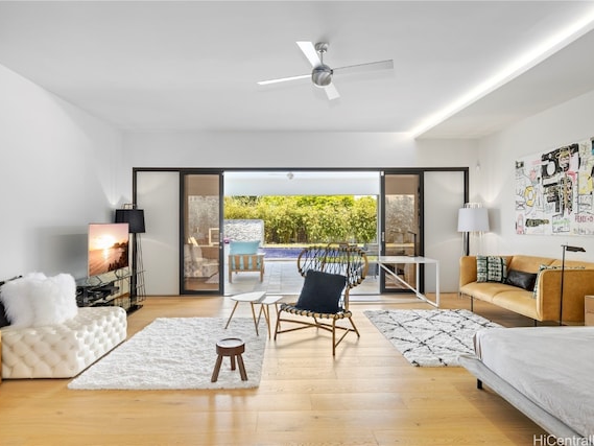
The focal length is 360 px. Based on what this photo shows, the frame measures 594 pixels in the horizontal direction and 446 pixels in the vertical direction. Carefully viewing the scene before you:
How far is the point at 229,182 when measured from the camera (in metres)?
9.55

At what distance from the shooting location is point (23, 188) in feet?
12.3

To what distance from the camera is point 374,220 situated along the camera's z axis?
42.1ft

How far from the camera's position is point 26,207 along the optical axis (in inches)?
150

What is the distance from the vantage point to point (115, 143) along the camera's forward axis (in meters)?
5.91

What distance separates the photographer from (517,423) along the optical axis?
92.6 inches

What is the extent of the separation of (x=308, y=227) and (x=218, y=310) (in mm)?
8361

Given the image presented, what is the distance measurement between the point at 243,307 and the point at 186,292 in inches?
55.7

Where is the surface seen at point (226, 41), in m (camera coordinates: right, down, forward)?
(-0.61, -1.56, 3.10)

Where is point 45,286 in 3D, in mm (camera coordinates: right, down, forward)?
(-2257, 571, 3178)

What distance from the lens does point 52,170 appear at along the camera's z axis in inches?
168

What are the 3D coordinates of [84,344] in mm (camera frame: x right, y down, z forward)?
(-1844, 1048, 3078)

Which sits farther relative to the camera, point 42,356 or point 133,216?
point 133,216

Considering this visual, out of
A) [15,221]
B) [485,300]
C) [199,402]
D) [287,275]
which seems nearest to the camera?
[199,402]

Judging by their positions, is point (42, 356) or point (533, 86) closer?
point (42, 356)

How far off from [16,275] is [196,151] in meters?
3.36

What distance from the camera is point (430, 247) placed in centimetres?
648

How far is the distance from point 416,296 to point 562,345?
3.93 metres

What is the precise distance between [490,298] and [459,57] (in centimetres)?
283

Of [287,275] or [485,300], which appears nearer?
[485,300]

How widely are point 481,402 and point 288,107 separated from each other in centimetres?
391

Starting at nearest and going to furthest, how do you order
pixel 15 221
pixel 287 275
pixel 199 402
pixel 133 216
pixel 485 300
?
pixel 199 402 → pixel 15 221 → pixel 485 300 → pixel 133 216 → pixel 287 275

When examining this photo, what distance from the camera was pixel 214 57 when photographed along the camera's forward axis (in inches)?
134
